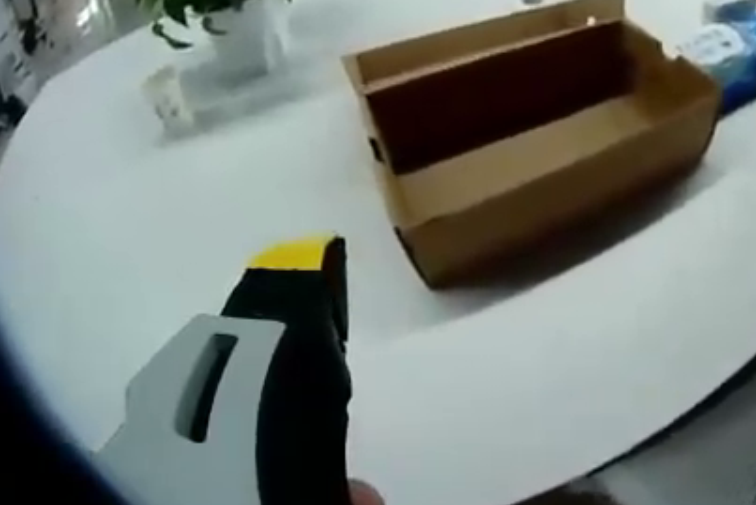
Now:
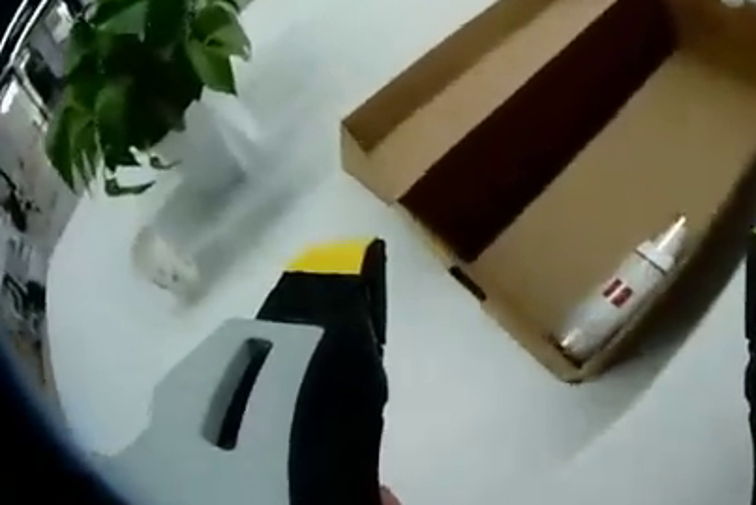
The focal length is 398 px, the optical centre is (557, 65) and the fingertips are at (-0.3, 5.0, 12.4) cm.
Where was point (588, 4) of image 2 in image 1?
[563, 31]
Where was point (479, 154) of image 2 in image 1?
[432, 96]
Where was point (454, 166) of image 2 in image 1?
[407, 97]
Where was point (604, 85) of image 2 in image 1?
[555, 95]
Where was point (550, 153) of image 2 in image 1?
[489, 125]
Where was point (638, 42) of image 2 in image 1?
[593, 72]
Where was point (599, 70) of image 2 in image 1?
[550, 78]
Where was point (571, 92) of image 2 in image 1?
[520, 84]
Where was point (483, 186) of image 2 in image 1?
[427, 122]
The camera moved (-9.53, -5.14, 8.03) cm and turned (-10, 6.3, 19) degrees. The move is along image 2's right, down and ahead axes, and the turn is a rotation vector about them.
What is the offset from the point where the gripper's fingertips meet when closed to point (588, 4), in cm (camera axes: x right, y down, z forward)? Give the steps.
In image 1: (563, 31)
Lens distortion: small
Without the rotation = (563, 31) rotated by (10, -6.3, -19) degrees = (496, -33)
Disparity in x = 496 - 588 = -92 px
Pixels from centre = 496 - 557 = -61 px
Depth = (focal length * move right - pixels from centre * move ahead) / disparity = (398 * (-9.53) - (-61) * 8.03) / (-92) = (-3792.94 - (-489.83)) / (-92) = -3303.11 / (-92) = 35.9 cm
Right of the camera = (x - centre x) * depth / focal length = (588 - 557) * 35.9 / 398 = 2.8 cm
Down from the camera = (y - centre y) * depth / focal length = (4 - 65) * 35.9 / 398 = -5.5 cm
Offset = (right, down, depth) - fingertips = (2.8, -5.5, 35.9) - (-0.3, 5.0, 12.4) = (3.1, -10.5, 23.5) cm
Would the fingertips close on that exact spot? no
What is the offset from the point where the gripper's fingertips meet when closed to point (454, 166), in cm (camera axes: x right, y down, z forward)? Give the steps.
In image 1: (407, 97)
Lens distortion: small
Without the rotation = (407, 97) rotated by (10, -6.3, -19) degrees = (365, 85)
Disparity in x = 365 - 454 = -89 px
Pixels from centre = 365 - 557 = -192 px
Depth = (focal length * move right - pixels from centre * move ahead) / disparity = (398 * (-9.53) - (-192) * 8.03) / (-89) = (-3792.94 - (-1541.76)) / (-89) = -2251.18 / (-89) = 25.3 cm
Right of the camera ≈ -6.8 cm
Down from the camera ≈ 6.7 cm
Offset = (right, down, depth) - fingertips = (-6.8, 6.7, 25.3) - (-0.3, 5.0, 12.4) = (-6.5, 1.7, 12.9) cm
Would the fingertips close on that exact spot? no
